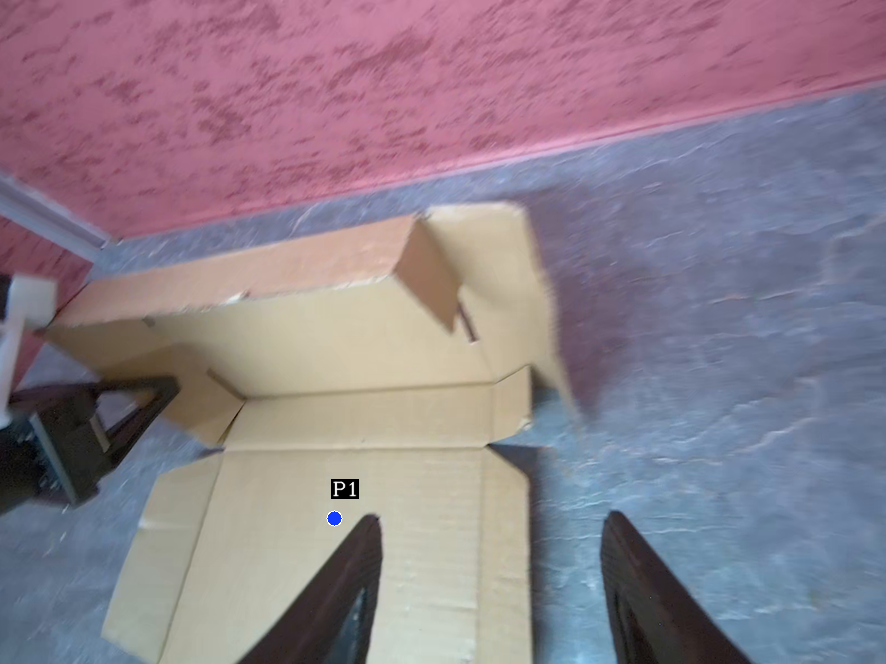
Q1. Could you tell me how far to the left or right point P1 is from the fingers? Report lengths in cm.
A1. left by 11.9 centimetres

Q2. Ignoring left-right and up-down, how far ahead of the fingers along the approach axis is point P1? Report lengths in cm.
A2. 14.2 centimetres

